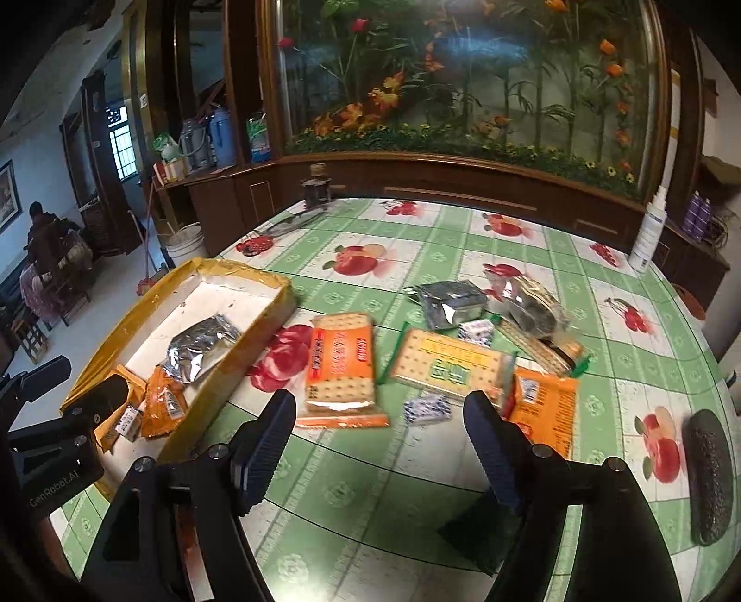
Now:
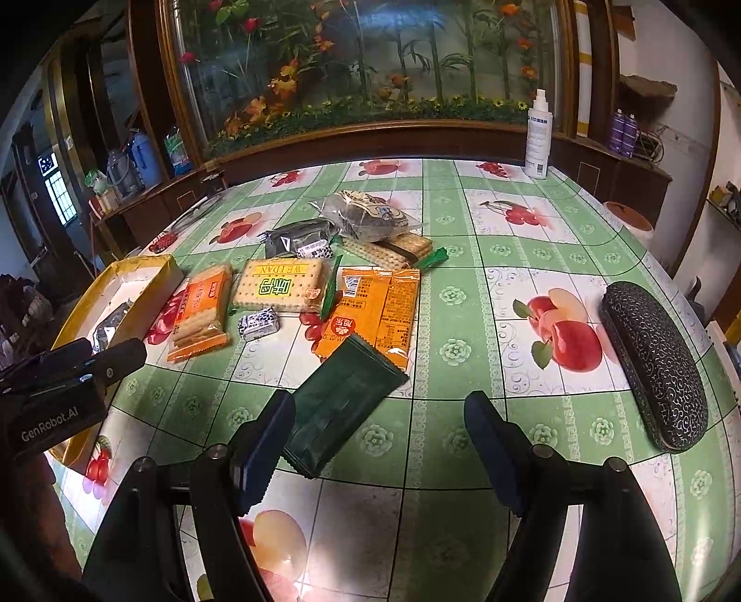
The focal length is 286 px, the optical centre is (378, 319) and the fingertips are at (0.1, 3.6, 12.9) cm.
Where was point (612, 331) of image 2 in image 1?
[689, 449]
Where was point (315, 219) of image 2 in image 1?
[463, 283]
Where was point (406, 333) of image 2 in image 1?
[568, 444]
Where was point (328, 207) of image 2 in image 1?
[509, 292]
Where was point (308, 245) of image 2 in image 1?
[472, 322]
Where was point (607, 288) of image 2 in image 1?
[693, 411]
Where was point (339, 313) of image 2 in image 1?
[518, 418]
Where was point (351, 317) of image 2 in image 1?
[529, 424]
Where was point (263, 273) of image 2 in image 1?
[434, 352]
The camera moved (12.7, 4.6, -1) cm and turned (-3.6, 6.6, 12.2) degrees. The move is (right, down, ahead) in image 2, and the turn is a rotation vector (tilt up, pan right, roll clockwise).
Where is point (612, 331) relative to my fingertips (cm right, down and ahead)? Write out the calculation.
Same point in image 1: (689, 449)
Lens distortion: too large to triangulate
Estimated depth ≈ 17.3 cm
Right of the camera ≈ 19.0 cm
Down from the camera ≈ 1.0 cm
Offset = (right, down, depth) - fingertips = (19.0, 1.0, 17.3) - (0.1, 3.6, 12.9) = (18.9, -2.6, 4.4) cm
Would closing now pinch that exact spot? no
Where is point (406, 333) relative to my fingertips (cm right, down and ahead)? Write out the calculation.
Same point in image 1: (568, 444)
Lens distortion: too large to triangulate
Estimated depth ≈ 20.5 cm
Right of the camera = (x - centre x) × depth / focal length = (406 - 378) × 20.5 / 286 = 2.0 cm
Down from the camera = (y - centre y) × depth / focal length = (333 - 319) × 20.5 / 286 = 1.0 cm
Offset = (right, down, depth) - fingertips = (2.0, 1.0, 20.5) - (0.1, 3.6, 12.9) = (1.9, -2.6, 7.6) cm
Would closing now pinch that exact spot? no
